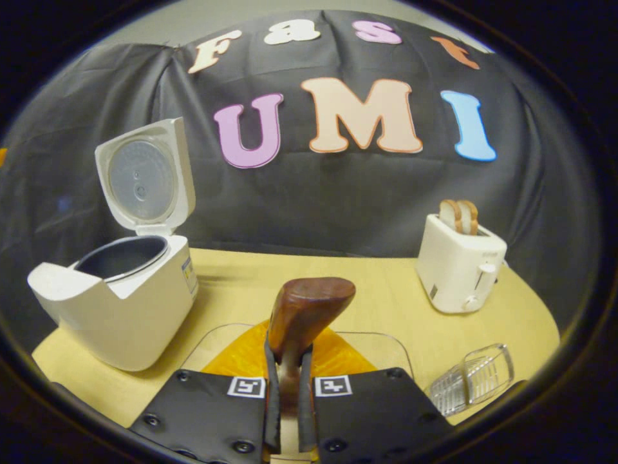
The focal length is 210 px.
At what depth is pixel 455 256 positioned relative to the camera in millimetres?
279

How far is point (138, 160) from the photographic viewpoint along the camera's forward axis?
0.814 feet

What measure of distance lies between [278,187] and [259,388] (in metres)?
0.623

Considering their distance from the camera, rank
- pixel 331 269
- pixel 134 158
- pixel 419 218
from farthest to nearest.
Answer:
pixel 419 218
pixel 331 269
pixel 134 158

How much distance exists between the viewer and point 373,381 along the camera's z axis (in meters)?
0.061

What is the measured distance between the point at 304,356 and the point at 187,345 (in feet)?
0.907

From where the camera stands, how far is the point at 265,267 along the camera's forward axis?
51.4 centimetres

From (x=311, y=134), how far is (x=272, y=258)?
43.3 cm

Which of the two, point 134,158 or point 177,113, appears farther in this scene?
point 177,113

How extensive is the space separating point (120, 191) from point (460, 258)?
62.7cm

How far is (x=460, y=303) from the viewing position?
0.910 feet

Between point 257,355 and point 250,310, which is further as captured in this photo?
point 250,310

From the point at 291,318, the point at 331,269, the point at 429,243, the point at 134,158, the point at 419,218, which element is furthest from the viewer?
the point at 419,218

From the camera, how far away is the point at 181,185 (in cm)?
26.5

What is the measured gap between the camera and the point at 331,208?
0.621 m

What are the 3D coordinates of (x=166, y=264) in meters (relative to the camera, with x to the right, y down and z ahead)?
(-0.188, 0.049, 0.223)

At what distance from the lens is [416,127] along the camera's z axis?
486mm

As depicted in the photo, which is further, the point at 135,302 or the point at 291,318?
the point at 135,302

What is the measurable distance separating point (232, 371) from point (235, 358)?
0.034 feet

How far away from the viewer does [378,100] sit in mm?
482

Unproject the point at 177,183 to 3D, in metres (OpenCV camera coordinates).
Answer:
(-0.201, -0.088, 0.264)

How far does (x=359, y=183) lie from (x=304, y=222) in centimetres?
21.9

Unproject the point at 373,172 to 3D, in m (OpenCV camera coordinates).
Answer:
(0.189, -0.196, 0.559)
